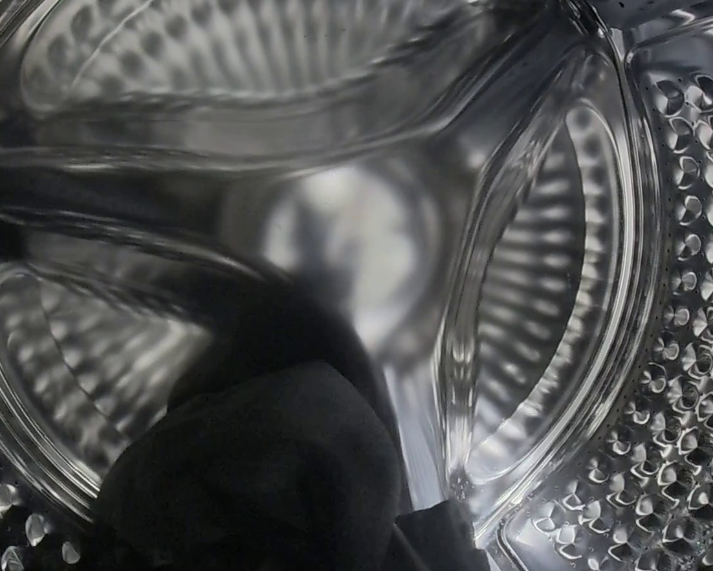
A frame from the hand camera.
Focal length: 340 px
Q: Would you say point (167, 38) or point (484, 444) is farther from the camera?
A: point (484, 444)
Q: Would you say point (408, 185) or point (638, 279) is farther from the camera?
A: point (638, 279)
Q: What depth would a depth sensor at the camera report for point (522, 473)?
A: 9.3in
